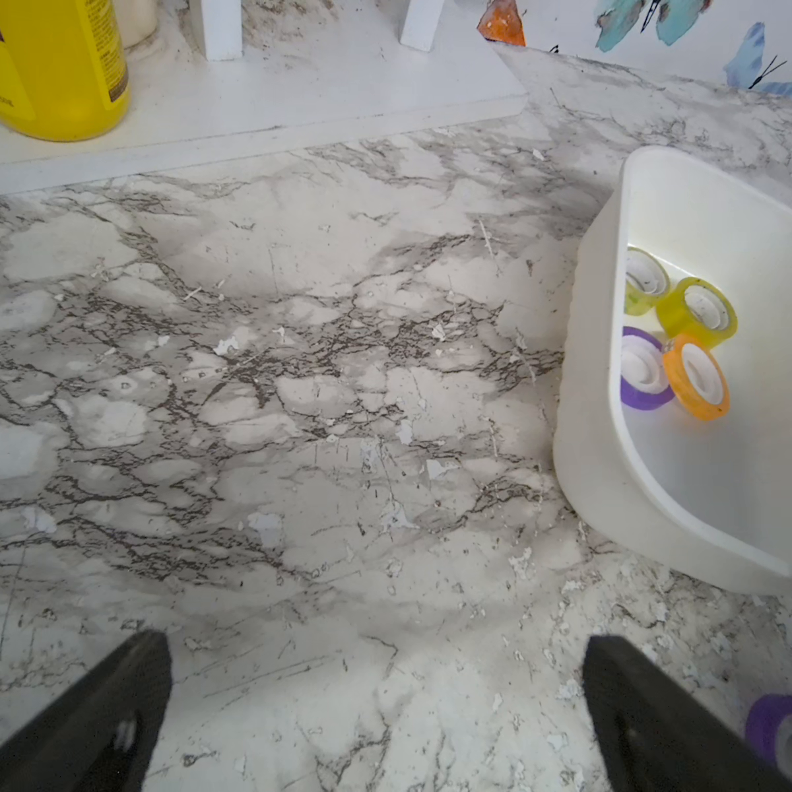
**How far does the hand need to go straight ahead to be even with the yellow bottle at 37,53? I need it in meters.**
~0.17 m

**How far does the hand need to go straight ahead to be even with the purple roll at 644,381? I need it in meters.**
~0.19 m

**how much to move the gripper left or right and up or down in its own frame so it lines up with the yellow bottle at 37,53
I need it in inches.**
left by 6 in, up by 5 in

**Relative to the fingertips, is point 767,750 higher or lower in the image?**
lower

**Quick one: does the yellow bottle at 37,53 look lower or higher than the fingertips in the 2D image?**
higher

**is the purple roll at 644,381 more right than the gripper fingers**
yep

